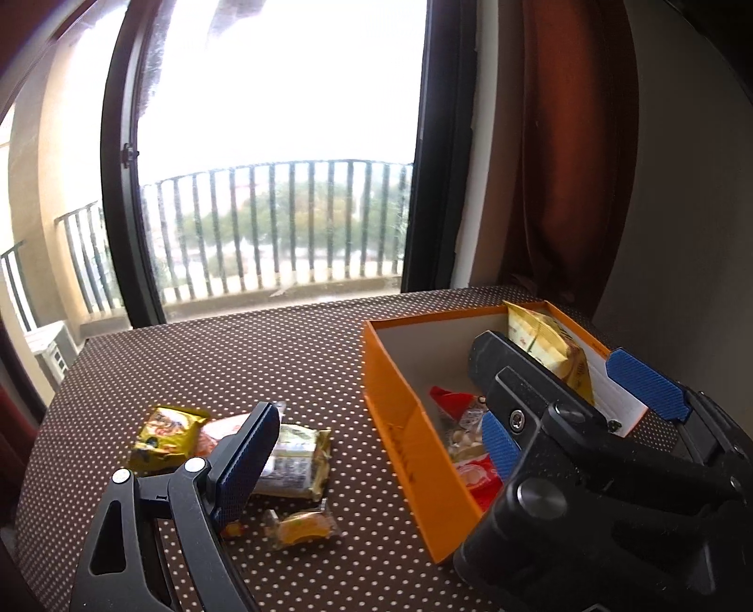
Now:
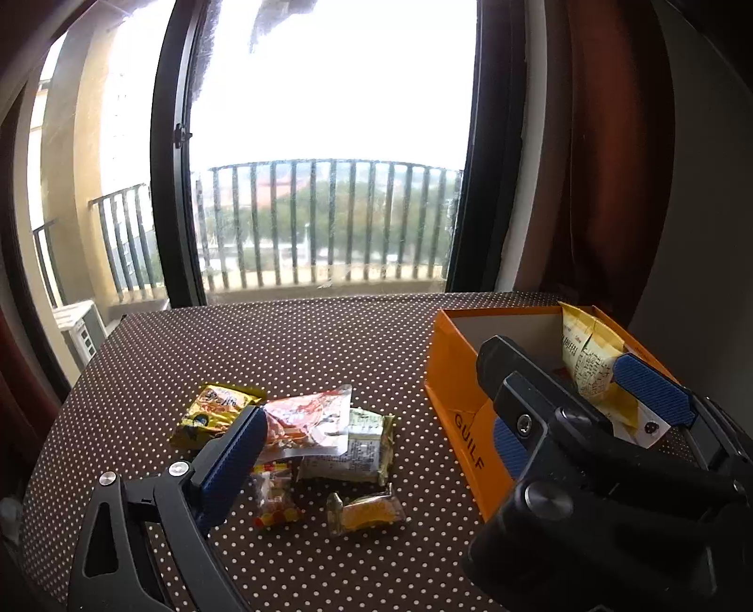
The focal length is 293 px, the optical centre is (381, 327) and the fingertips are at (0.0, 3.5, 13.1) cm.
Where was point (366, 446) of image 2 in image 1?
[299, 463]
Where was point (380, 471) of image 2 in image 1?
[312, 487]
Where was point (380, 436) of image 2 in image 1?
[313, 453]
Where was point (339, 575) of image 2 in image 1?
[281, 587]
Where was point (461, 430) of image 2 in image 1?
[395, 443]
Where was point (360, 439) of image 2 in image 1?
[293, 457]
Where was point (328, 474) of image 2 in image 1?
[266, 491]
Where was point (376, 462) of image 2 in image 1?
[308, 479]
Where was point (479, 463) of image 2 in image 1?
[411, 478]
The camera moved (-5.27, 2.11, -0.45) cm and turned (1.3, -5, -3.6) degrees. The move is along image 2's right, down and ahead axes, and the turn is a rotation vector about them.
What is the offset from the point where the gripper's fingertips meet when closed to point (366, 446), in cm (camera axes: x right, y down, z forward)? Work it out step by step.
In image 1: (299, 463)
Lens distortion: too large to triangulate
Estimated depth ≈ 26.2 cm
Right of the camera ≈ -1.4 cm
Down from the camera ≈ 11.3 cm
From the fingertips = (right, down, depth) - fingertips = (-1.4, 11.3, 26.2) - (0.0, 3.5, 13.1) = (-1.4, 7.8, 13.1) cm
Would closing now pinch that exact spot? no
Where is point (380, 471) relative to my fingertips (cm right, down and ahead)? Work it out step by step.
In image 1: (312, 487)
Lens distortion: too large to triangulate
Estimated depth ≈ 24.7 cm
Right of the camera ≈ 0.0 cm
Down from the camera ≈ 13.2 cm
From the fingertips = (right, down, depth) - fingertips = (0.0, 13.2, 24.7) - (0.0, 3.5, 13.1) = (0.0, 9.7, 11.6) cm
Would closing now pinch that exact spot? no
